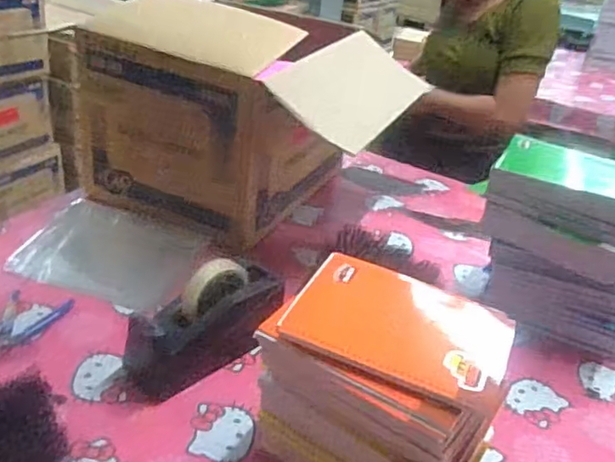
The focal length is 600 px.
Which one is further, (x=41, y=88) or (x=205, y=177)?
(x=41, y=88)

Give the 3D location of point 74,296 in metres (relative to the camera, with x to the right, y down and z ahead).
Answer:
(-0.336, 0.095, 0.871)

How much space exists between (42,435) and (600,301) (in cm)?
74.8

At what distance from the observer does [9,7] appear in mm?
1995

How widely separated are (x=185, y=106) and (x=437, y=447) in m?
0.671

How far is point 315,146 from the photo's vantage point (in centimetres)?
111.8

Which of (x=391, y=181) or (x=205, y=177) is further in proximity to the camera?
(x=391, y=181)

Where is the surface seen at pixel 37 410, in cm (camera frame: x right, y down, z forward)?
(-30.0, 20.0, 67.3)

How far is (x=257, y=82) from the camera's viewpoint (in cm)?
85.8

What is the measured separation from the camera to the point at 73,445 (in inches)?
25.46

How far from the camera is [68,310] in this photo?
2.776 ft

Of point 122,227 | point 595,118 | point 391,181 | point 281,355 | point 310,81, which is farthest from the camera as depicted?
point 595,118

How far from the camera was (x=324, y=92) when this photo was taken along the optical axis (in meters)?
0.967

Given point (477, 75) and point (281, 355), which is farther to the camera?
point (477, 75)

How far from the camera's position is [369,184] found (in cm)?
132.3

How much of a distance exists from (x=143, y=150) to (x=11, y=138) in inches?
57.53

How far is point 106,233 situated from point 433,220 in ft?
2.057

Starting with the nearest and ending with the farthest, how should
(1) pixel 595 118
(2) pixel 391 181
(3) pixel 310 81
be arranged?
(3) pixel 310 81, (2) pixel 391 181, (1) pixel 595 118

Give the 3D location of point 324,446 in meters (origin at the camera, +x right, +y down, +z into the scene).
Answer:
(0.017, 0.211, 0.591)

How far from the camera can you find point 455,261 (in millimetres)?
1080

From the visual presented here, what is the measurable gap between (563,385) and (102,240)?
75.9 cm

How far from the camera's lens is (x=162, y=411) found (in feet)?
2.324

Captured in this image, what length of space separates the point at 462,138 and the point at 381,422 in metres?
1.057
